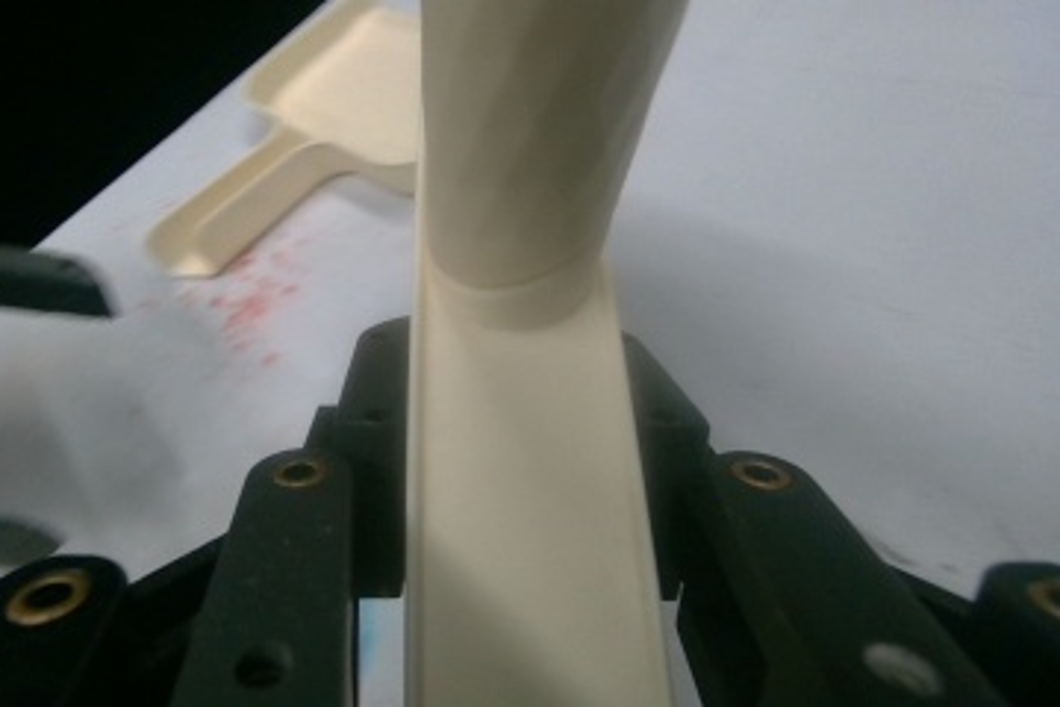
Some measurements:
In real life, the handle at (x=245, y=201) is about 8.4 cm long.
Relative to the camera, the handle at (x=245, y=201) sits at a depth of 26.1 cm.
